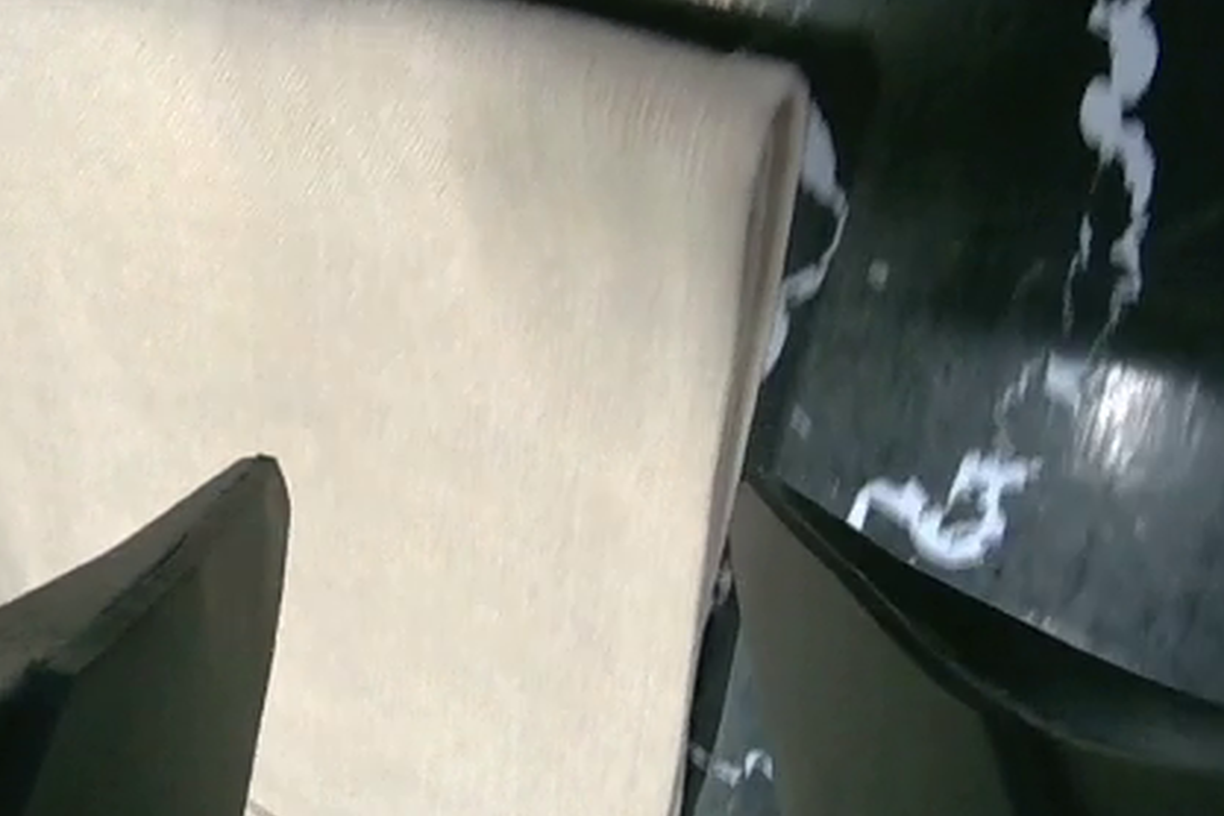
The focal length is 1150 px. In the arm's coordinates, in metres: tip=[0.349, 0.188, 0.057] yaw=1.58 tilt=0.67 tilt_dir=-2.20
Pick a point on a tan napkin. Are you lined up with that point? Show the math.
Tan napkin: pixel (157, 209)
Where the gripper would land if lowered straight down: (667, 341)
Offset right in the picture ~ -0.114 m
Offset up in the picture ~ 0.001 m
Picture right, in the arm's axes = (cos(yaw), sin(yaw)) = (cos(1.58), sin(1.58)) = (-0.009, 1.000)
Picture up, in the arm's axes = (-sin(yaw), cos(yaw)) = (-1.000, -0.009)
Move = offset right * picture right + offset up * picture up = -0.114 * (-0.009, 1.000) + 0.001 * (-1.000, -0.009) = (0.000, -0.114) m
New position = tip + move = (0.349, 0.188) + (0.000, -0.114) = (0.349, 0.074) m
Length of the move = sqrt(0.000**2 + (-0.114)**2) = 0.114 m
Lined up (within 0.02 m)? 0.114 >= 0.02, so no
